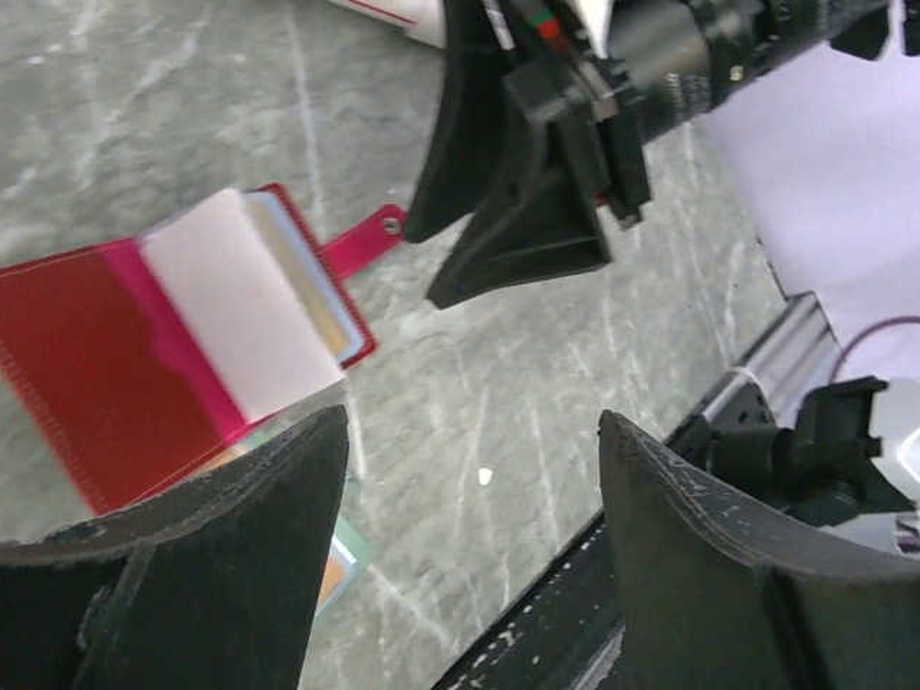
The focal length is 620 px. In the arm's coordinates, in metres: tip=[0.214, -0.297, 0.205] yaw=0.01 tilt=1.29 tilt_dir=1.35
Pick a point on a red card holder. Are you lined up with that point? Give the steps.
Red card holder: pixel (81, 334)
Where the gripper would land, going straight down: (237, 483)
Gap right in the picture ≈ -0.075 m
Gap up in the picture ≈ 0.052 m
Picture right, in the arm's axes = (cos(yaw), sin(yaw)) = (cos(0.01), sin(0.01)) = (1.000, 0.010)
Picture up, in the arm's axes = (-sin(yaw), cos(yaw)) = (-0.010, 1.000)
Move = gap right * picture right + gap up * picture up = -0.075 * (1.000, 0.010) + 0.052 * (-0.010, 1.000) = (-0.076, 0.051) m
New position = tip + move = (0.214, -0.297) + (-0.076, 0.051) = (0.138, -0.246) m
Distance to move = sqrt((-0.076)^2 + 0.051^2) = 0.092 m
Lined up (within 0.02 m)? 0.092 >= 0.02, so no
